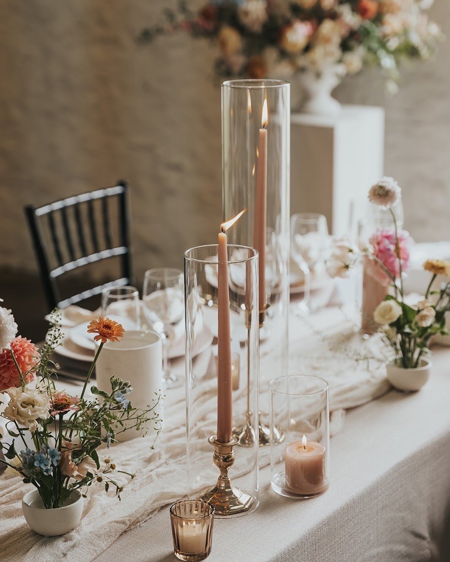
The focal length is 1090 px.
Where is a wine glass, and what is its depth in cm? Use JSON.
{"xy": [165, 310], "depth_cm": 181.7}
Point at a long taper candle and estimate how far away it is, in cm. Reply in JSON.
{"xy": [224, 343], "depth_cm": 135.4}
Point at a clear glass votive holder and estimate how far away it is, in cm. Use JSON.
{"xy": [299, 435], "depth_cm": 149.9}
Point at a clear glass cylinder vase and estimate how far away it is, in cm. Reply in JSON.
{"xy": [264, 206], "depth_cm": 159.3}
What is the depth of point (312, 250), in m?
2.096
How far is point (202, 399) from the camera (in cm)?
142.2
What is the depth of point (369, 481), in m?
1.484
